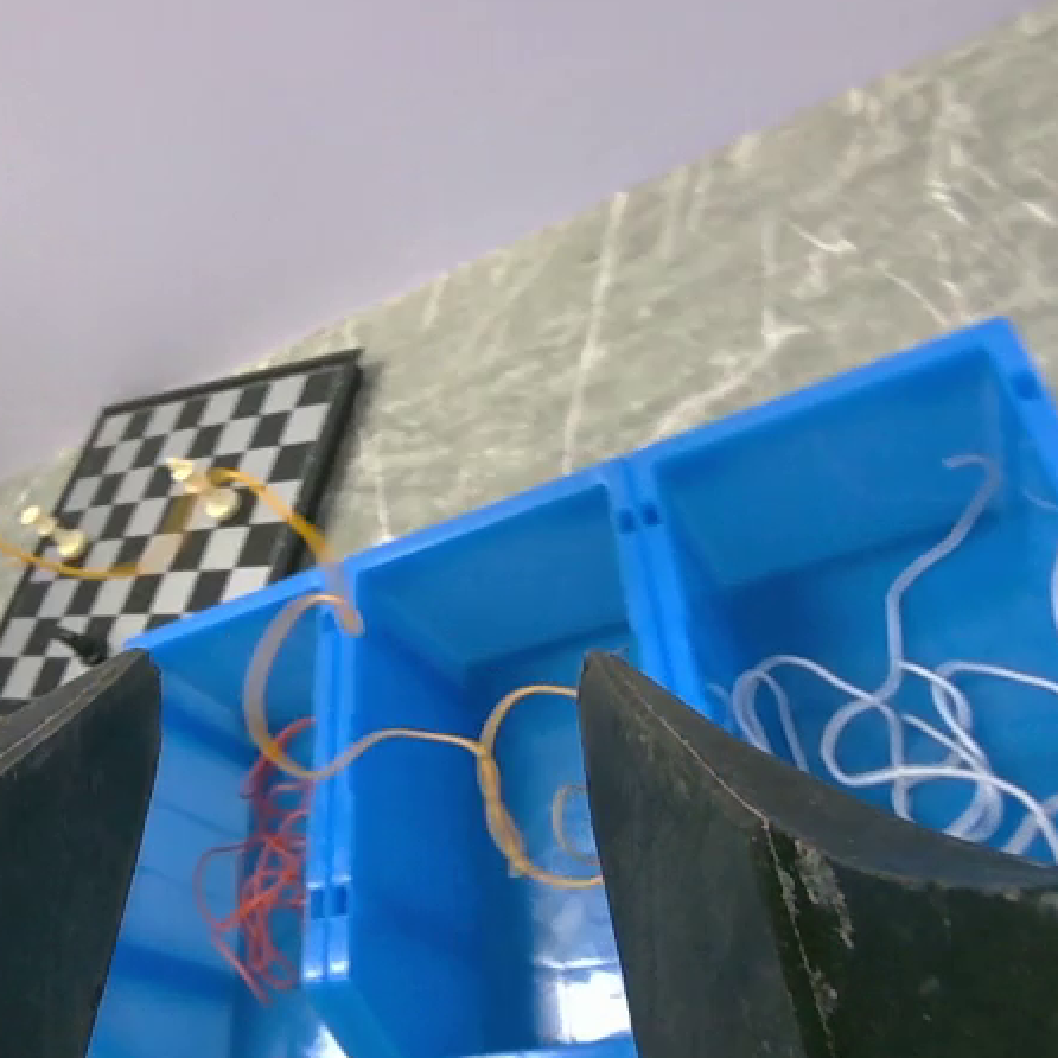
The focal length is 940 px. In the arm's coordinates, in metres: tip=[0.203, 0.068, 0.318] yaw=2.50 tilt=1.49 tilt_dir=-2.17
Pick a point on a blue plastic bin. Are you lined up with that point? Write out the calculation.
Blue plastic bin: at (786, 513)
Where the gripper would land if lowered vertically: (804, 987)
Error right in the picture ~ 0.046 m
Error up in the picture ~ 0.189 m
Picture right, in the arm's axes = (cos(yaw), sin(yaw)) = (cos(2.50), sin(2.50)) = (-0.801, 0.598)
Picture up, in the arm's axes = (-sin(yaw), cos(yaw)) = (-0.598, -0.801)
Move = error right * picture right + error up * picture up = 0.046 * (-0.801, 0.598) + 0.189 * (-0.598, -0.801) = (-0.150, -0.124) m
Target = tip + move = (0.203, 0.068) + (-0.150, -0.124) = (0.053, -0.056) m
Length of the move = sqrt((-0.150)**2 + (-0.124)**2) = 0.195 m
Lined up (within 0.02 m)? 0.195 >= 0.02, so no
